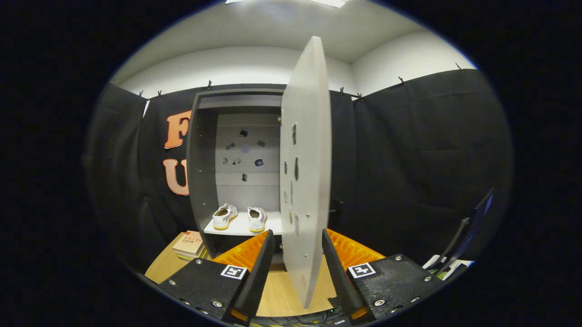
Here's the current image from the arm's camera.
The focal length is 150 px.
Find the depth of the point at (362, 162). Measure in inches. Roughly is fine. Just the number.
46

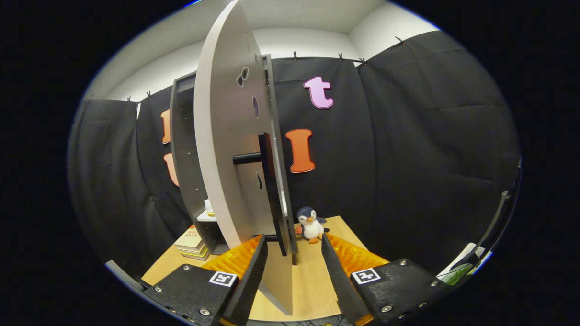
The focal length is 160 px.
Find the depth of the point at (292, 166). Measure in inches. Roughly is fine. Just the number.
39

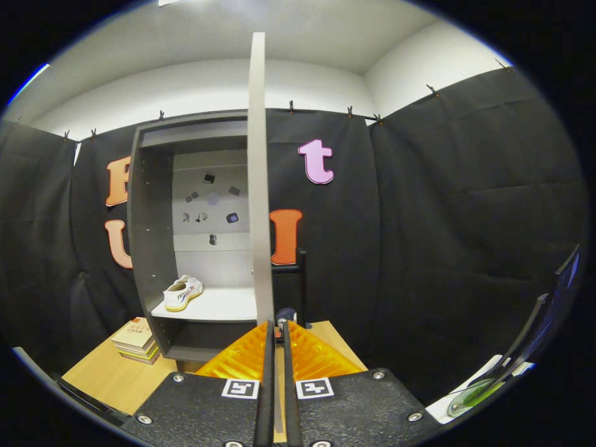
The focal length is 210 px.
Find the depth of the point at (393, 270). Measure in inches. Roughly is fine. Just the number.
43

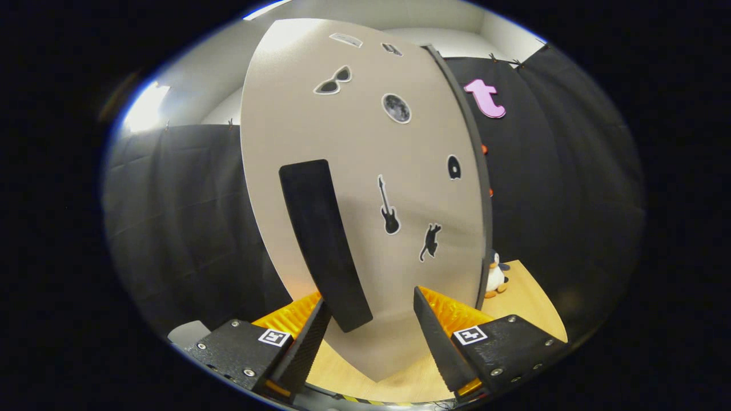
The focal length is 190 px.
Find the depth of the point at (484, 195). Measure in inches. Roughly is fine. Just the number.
13

